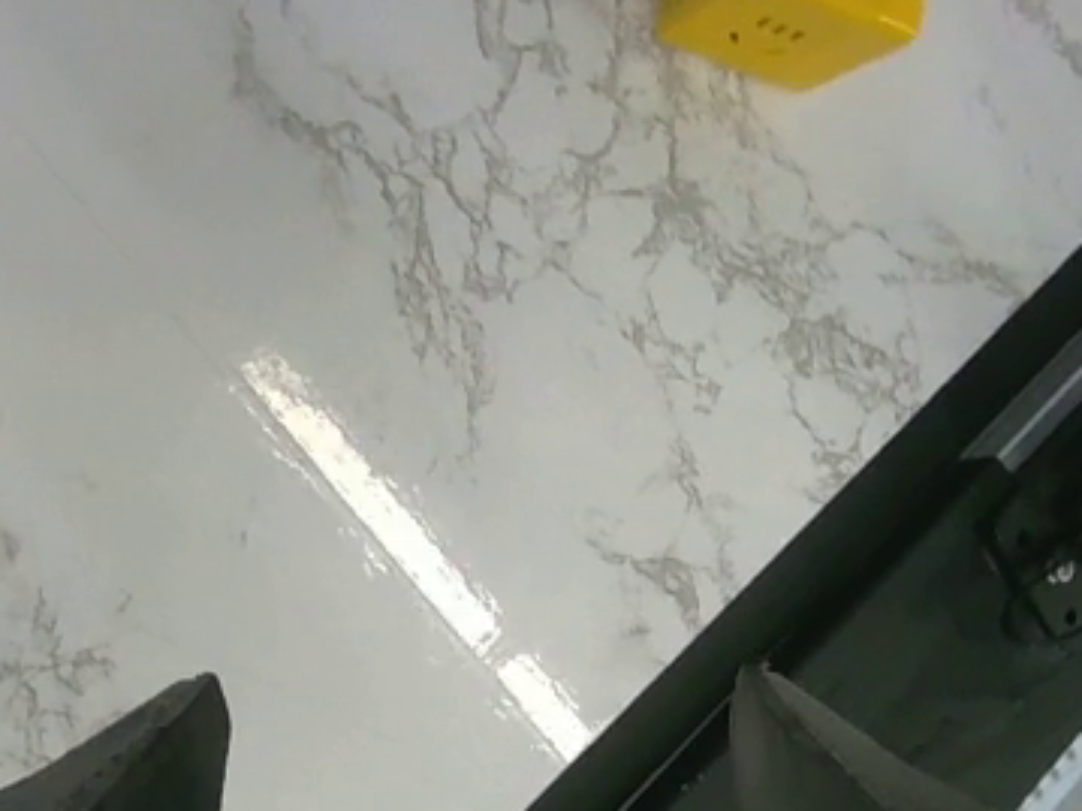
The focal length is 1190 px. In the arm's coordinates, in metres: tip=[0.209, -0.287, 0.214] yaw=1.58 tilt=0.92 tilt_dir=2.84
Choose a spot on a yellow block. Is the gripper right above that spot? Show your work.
Yellow block: at (842, 7)
Where the gripper would land: (223, 608)
Error right in the picture ≈ 0.168 m
Error up in the picture ≈ 0.171 m
Picture right, in the arm's axes = (cos(yaw), sin(yaw)) = (cos(1.58), sin(1.58)) = (-0.009, 1.000)
Picture up, in the arm's axes = (-sin(yaw), cos(yaw)) = (-1.000, -0.009)
Move = error right × picture right + error up × picture up = 0.168 × (-0.009, 1.000) + 0.171 × (-1.000, -0.009) = (-0.173, 0.166) m
Target = tip + move = (0.209, -0.287) + (-0.173, 0.166) = (0.036, -0.121) m
Distance to move = √((-0.173)² + 0.166²) = 0.240 m
Lined up (within 0.02 m)? 0.240 ≥ 0.02, so no
